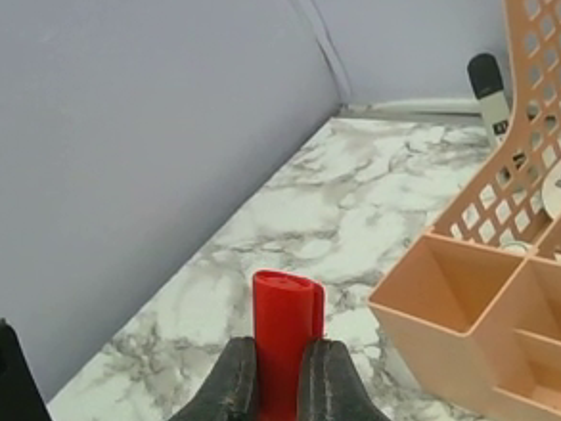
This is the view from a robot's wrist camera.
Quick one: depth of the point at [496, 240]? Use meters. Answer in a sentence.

From where the picture was taken, the point at [496, 240] is about 0.518 meters away.

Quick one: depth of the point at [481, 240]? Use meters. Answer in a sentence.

From where the picture was taken, the point at [481, 240] is about 0.510 meters away.

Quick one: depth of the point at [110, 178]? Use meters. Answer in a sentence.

From where the picture was taken, the point at [110, 178] is about 0.769 meters away.

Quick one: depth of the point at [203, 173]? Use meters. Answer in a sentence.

From where the picture was taken, the point at [203, 173] is about 0.829 meters away.

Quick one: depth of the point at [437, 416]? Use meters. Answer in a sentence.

From where the picture was taken, the point at [437, 416] is about 0.474 meters away.

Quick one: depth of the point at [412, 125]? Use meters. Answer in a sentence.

From where the picture was taken, the point at [412, 125] is about 0.782 meters away.

